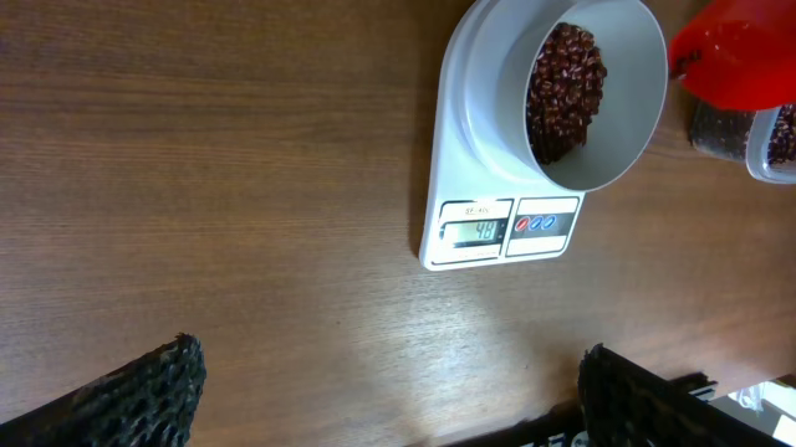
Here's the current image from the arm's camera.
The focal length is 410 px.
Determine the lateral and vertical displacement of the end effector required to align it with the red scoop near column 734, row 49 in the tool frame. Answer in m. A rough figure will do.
The gripper should go 0.16m right and 0.06m up.
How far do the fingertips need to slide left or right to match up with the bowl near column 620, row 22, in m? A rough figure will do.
Probably 0.14m right.
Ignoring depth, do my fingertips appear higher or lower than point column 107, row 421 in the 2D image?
In the 2D image, the fingertips appear higher than point column 107, row 421.
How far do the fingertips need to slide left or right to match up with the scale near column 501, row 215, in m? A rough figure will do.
Probably 0.08m right.
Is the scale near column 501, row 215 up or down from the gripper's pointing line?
It's down.
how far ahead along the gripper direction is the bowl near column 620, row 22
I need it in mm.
About 220mm.
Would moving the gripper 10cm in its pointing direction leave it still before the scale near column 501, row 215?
yes
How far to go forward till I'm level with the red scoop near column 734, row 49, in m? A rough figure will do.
0.13m from the fingertips.
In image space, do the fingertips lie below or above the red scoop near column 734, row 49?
The fingertips appear below the red scoop near column 734, row 49 in the image.
